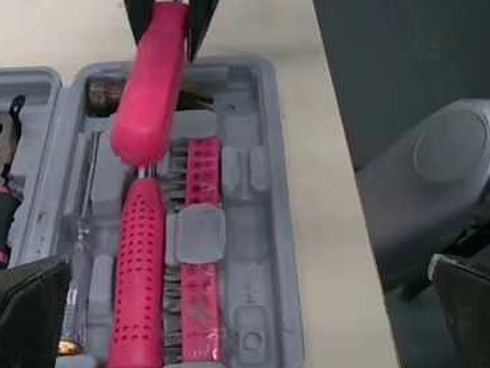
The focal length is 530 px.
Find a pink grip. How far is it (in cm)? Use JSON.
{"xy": [150, 93], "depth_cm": 19.0}
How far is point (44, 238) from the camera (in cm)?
24.2
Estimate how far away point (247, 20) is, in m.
0.35
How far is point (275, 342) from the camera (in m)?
0.22
